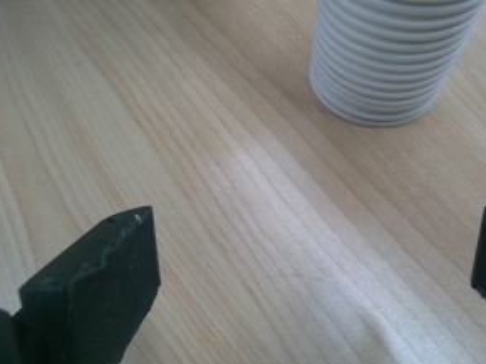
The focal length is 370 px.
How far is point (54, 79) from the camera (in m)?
0.21
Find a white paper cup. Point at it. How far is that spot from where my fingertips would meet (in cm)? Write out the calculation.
Where the fingertips would meet: at (311, 222), depth: about 11.2 cm
White paper cup: at (387, 42), depth: about 14.8 cm
Ahead = object depth - fingertip depth = 14.8 - 11.2 = 3.6 cm
Right of the fingertips: about 3.4 cm
Down from the fingertips: about -7.1 cm
Straight-line distance = sqrt(ahead^2 + right^2 + down^2) = sqrt(3.6^2 + 3.4^2 + (-7.1)^2) = 8.7 cm
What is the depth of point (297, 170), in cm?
17.9
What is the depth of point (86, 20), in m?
0.23
